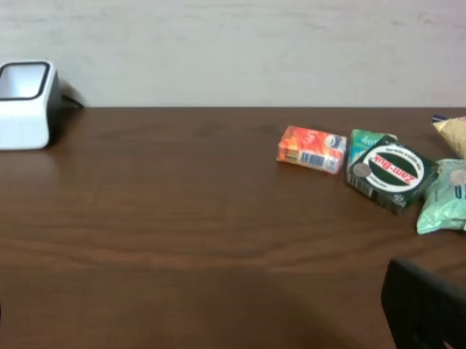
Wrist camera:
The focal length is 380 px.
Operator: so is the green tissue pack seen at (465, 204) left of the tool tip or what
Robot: nope
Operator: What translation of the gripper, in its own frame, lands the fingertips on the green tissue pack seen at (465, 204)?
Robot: In the end effector's own frame, reaching the green tissue pack seen at (465, 204) takes a move of 25.4 centimeters to the right, 10.1 centimeters down and 22.0 centimeters forward.
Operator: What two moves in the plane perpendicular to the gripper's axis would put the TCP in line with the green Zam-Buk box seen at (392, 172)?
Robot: Move 21.2 centimeters to the right and 9.6 centimeters down.
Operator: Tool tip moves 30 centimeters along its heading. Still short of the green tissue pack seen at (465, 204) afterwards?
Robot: nope
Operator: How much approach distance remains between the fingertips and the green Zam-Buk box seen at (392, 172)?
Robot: Close to 27.3 centimeters.
